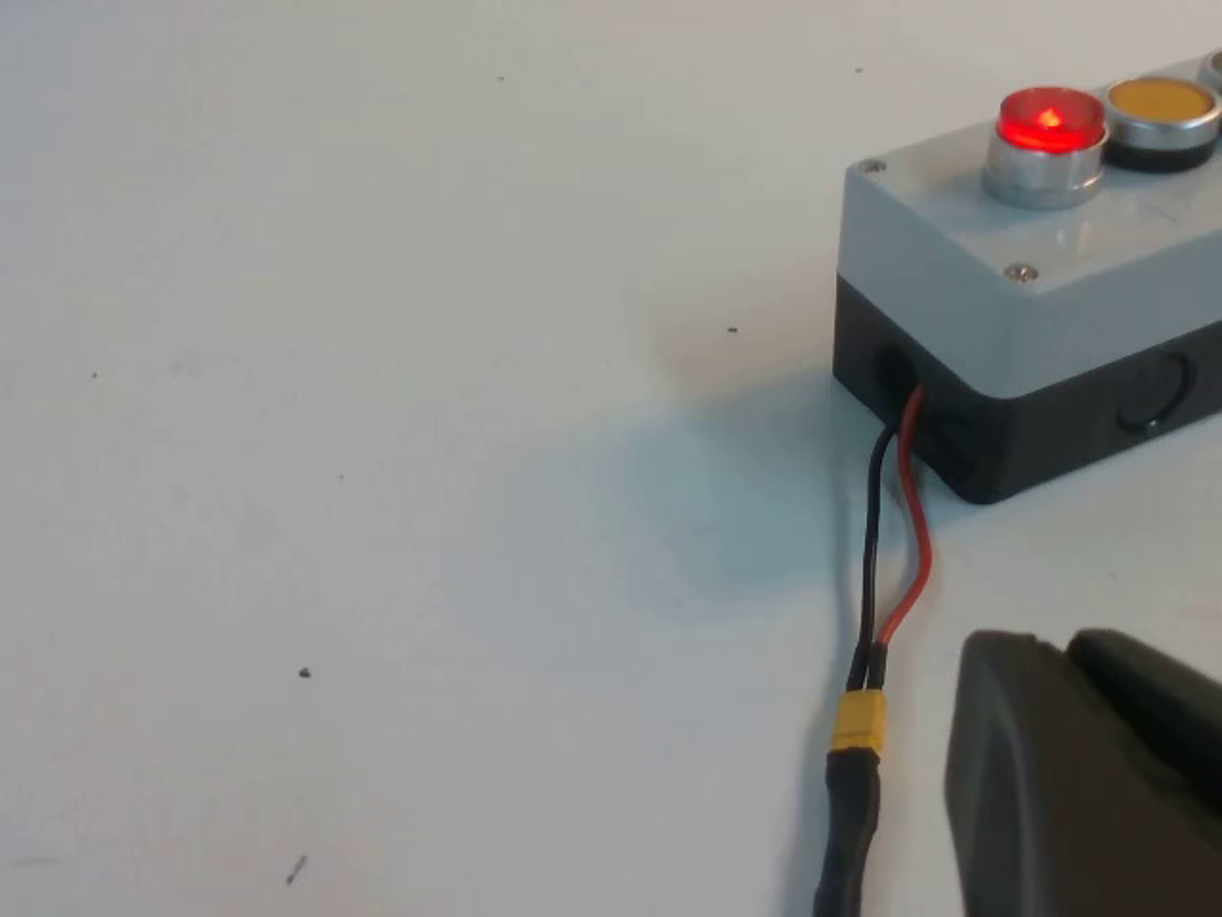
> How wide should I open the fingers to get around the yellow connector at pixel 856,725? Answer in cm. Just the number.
1.0
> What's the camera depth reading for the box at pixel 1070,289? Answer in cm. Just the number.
25.0
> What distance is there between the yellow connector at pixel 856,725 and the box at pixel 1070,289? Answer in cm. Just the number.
10.3
